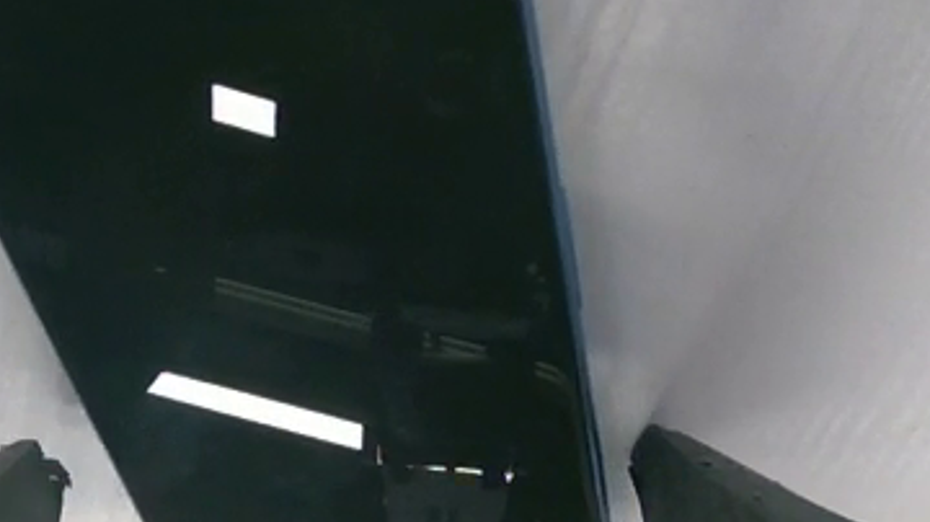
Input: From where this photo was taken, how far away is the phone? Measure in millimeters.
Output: 130 mm.
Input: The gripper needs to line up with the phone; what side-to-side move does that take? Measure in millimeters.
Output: 9 mm left.
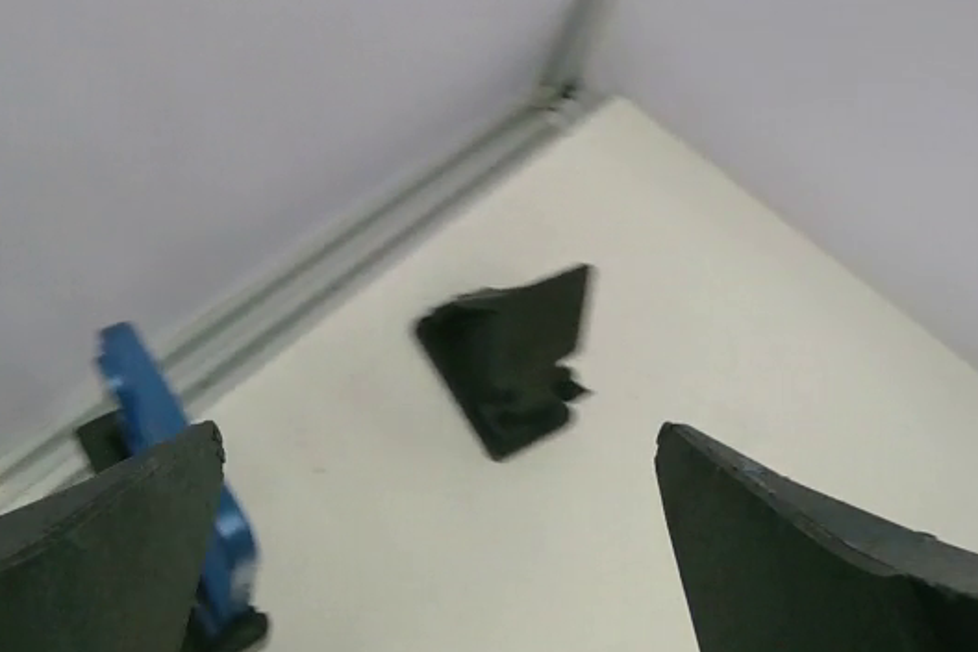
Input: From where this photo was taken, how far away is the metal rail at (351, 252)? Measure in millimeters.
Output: 556 mm.
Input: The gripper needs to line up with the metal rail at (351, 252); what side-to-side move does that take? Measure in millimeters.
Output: 72 mm left.
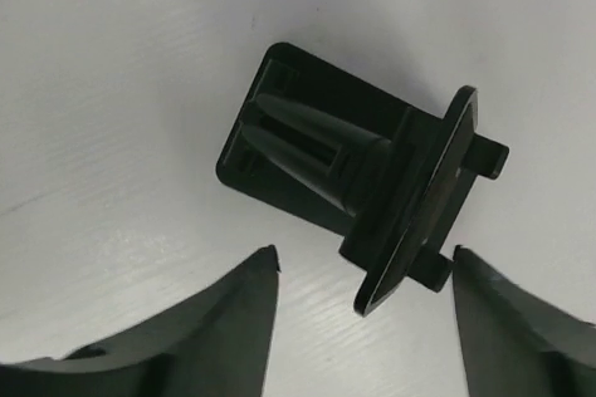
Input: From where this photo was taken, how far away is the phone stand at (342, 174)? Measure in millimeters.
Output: 166 mm.
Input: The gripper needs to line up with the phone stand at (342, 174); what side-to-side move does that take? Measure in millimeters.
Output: 7 mm left.
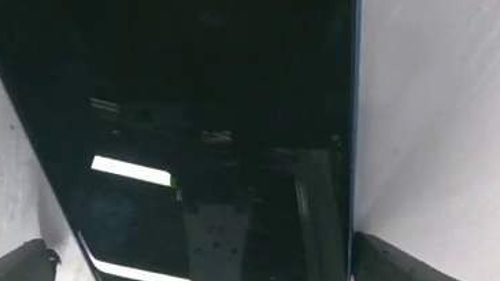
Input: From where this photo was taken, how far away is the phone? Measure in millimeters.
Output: 111 mm.
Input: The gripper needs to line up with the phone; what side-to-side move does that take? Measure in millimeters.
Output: 5 mm left.
